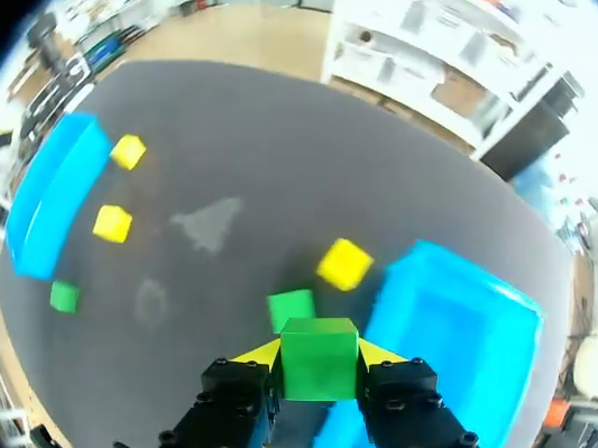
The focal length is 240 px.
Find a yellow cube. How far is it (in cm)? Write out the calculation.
Location: (347, 263)
Endpoints: (326, 252), (361, 277)
Size in the image = √((361 − 326)² + (277 − 252)²) = 43 px
Physical size ≈ 3.3 cm
Depth = focal length × physical size / size in the image = 240 × 3.3 / 43 = 18.4 cm
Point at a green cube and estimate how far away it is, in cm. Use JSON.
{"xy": [319, 347], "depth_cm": 9.3}
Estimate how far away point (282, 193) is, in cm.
22.5
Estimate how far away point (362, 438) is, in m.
0.17
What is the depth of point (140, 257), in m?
0.19
